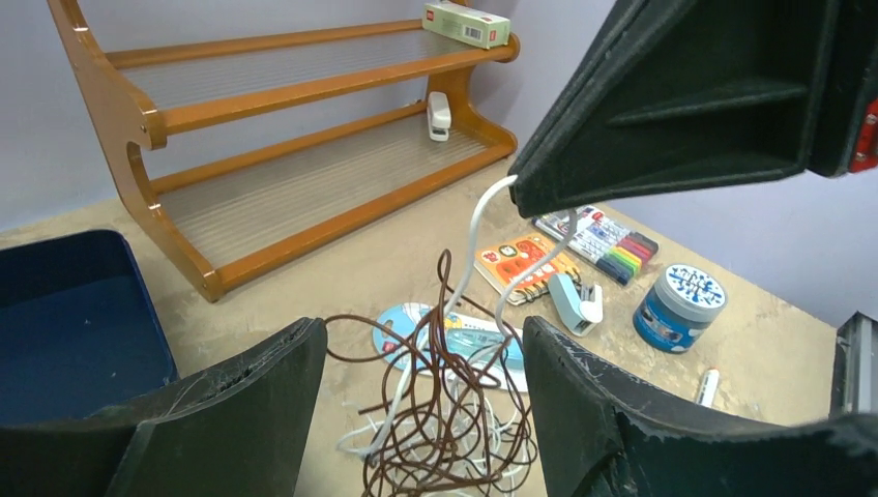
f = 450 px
After a quarter turn to the left, which edge would the stapler be closer to, the top or bottom?
A. bottom B. top
B.
To fix the centring error on the dark blue bin @ column 86, row 357, should the camera be rotated left or right?
A. left B. right
A.
In the camera's view, which direction should the gripper travel to get farther from the stapler, right or left?
A. left B. right
A.
